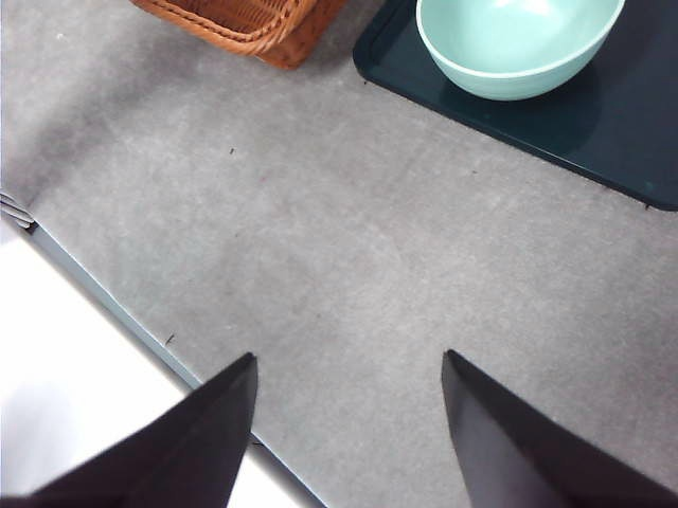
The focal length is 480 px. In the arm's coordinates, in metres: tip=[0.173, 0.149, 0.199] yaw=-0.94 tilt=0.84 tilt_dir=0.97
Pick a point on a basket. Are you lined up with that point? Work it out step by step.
Basket: pixel (273, 31)
Spot straight below the gripper: (454, 419)
Error right in the picture ~ -0.093 m
Error up in the picture ~ 0.255 m
Picture right, in the arm's axes = (cos(yaw), sin(yaw)) = (cos(-0.94), sin(-0.94)) = (0.590, -0.808)
Picture up, in the arm's axes = (-sin(yaw), cos(yaw)) = (0.808, 0.590)
Move = error right * picture right + error up * picture up = -0.093 * (0.590, -0.808) + 0.255 * (0.808, 0.590) = (0.151, 0.226) m
New position = tip + move = (0.173, 0.149) + (0.151, 0.226) = (0.324, 0.375) m
Length of the move = sqrt(0.151**2 + 0.226**2) = 0.272 m
Lined up (within 0.02 m)? 0.272 >= 0.02, so no
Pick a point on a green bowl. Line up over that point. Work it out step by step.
Green bowl: pixel (506, 50)
Spot straight below the gripper: (454, 419)
Error right in the picture ~ 0.059 m
Error up in the picture ~ 0.244 m
Picture right, in the arm's axes = (cos(yaw), sin(yaw)) = (cos(-0.94), sin(-0.94)) = (0.590, -0.808)
Picture up, in the arm's axes = (-sin(yaw), cos(yaw)) = (0.808, 0.590)
Move = error right * picture right + error up * picture up = 0.059 * (0.590, -0.808) + 0.244 * (0.808, 0.590) = (0.232, 0.096) m
New position = tip + move = (0.173, 0.149) + (0.232, 0.096) = (0.405, 0.245) m
Length of the move = sqrt(0.232**2 + 0.096**2) = 0.251 m
Lined up already (within 0.02 m)? 0.251 >= 0.02, so no
